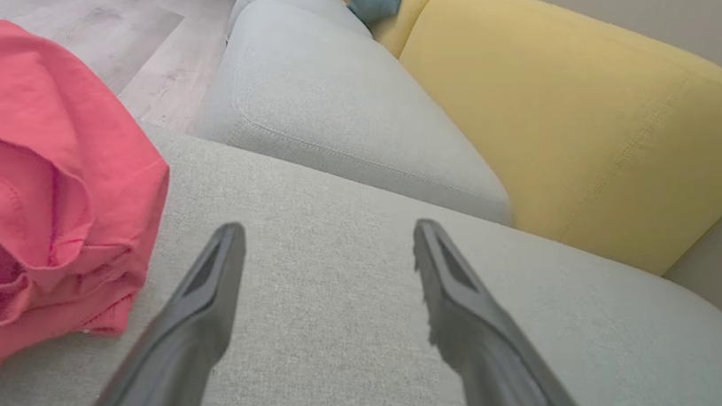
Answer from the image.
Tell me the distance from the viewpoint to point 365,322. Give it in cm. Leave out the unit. 30.9
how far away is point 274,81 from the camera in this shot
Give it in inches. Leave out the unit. 29.3
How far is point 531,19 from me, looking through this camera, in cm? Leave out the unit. 103.5
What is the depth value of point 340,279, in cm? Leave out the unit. 33.4
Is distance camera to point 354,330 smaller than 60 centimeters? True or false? true
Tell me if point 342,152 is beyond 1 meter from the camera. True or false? false
